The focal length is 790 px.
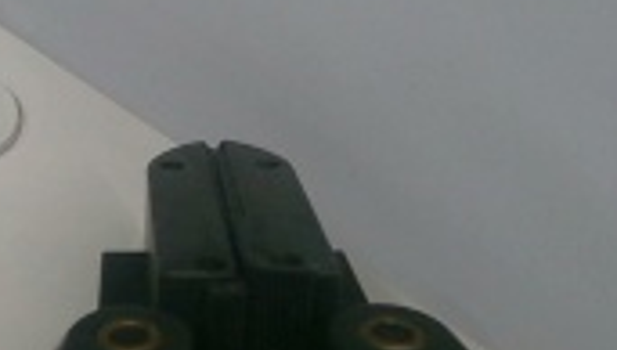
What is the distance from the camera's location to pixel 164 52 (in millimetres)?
170

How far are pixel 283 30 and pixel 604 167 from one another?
7.3 centimetres

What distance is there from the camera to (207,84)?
169mm

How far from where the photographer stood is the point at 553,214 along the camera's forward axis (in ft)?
0.574

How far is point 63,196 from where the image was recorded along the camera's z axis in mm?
121

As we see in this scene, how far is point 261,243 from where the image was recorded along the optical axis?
8.1 cm

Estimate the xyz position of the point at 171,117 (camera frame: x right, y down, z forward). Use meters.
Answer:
(-0.029, -0.012, 0.164)

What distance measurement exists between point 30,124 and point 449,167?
0.089 meters

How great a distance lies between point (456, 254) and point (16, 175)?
0.090 m

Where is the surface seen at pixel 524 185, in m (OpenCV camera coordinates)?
(0.043, 0.002, 0.176)

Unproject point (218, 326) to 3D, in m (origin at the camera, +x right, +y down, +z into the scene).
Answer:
(-0.009, 0.015, 0.076)

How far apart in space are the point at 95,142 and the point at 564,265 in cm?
9.8

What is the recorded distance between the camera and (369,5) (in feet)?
0.607

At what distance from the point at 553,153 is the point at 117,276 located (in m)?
0.119

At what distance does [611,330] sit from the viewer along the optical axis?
0.552 ft

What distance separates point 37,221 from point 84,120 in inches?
0.75

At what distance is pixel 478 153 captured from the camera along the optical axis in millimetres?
177

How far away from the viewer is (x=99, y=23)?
16.9 cm
